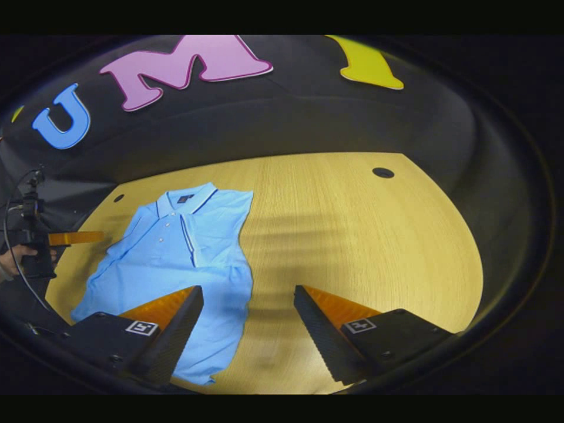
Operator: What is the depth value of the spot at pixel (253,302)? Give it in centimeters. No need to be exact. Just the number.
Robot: 22
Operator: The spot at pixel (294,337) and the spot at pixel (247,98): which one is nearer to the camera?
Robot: spot at pixel (294,337)
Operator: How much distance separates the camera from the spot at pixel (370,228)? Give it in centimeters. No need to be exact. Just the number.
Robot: 31
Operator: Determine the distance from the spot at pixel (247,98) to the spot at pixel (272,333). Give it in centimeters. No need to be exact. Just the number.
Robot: 51
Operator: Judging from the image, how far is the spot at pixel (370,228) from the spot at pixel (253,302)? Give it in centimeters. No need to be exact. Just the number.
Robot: 25
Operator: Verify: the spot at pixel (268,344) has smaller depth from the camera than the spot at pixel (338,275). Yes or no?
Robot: yes
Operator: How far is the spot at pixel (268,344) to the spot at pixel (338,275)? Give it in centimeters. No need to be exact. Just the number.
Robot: 15
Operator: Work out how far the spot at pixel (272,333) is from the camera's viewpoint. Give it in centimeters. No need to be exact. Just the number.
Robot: 18
